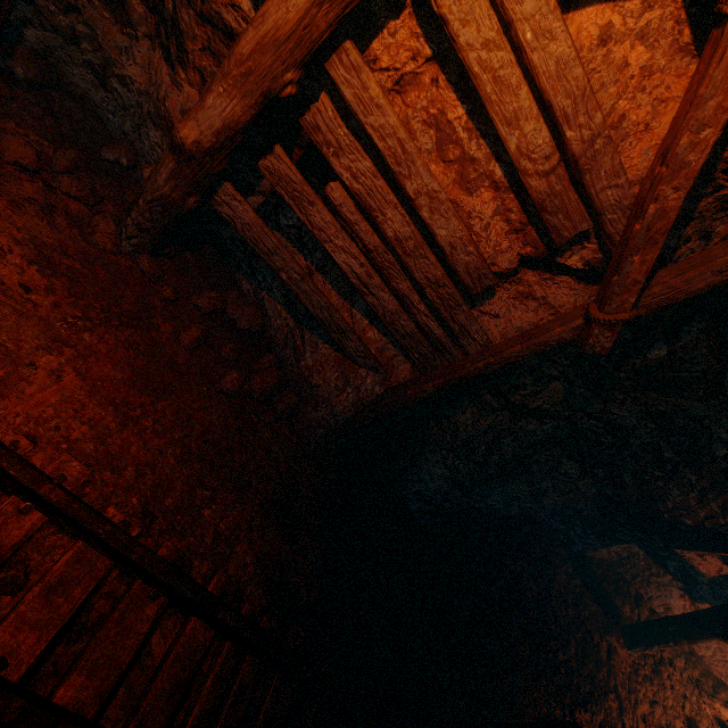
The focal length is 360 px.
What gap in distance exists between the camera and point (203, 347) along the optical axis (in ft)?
11.0

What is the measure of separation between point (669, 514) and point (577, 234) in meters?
3.99

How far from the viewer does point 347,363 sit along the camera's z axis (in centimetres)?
374

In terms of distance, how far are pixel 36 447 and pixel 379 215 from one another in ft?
8.83

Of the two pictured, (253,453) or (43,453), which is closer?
(43,453)

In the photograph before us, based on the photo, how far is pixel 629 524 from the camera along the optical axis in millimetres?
4922

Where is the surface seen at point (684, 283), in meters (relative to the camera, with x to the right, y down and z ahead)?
(2.08, -0.52, 2.37)

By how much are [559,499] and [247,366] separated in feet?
15.1

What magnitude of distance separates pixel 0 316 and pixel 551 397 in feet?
14.4

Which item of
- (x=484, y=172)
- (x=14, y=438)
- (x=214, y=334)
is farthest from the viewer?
(x=214, y=334)

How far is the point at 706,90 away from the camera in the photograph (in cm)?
173

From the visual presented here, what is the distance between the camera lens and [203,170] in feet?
8.62

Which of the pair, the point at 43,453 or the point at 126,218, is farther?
the point at 126,218

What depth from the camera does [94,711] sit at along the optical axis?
6.00 ft

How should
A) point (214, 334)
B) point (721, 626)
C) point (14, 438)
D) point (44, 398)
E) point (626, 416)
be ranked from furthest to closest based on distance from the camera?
point (721, 626) > point (626, 416) > point (214, 334) > point (44, 398) > point (14, 438)

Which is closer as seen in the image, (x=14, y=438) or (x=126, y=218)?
(x=14, y=438)

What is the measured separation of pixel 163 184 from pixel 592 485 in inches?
227

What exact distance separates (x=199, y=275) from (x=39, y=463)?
2.19 meters

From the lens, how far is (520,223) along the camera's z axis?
9.23 ft

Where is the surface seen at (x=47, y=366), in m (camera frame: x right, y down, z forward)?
(-1.97, 0.02, 2.27)

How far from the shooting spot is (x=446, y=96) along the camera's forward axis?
2.54 meters

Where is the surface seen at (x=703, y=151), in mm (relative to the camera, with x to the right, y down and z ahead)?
(1739, -1087, 1864)

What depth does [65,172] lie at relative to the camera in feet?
9.98
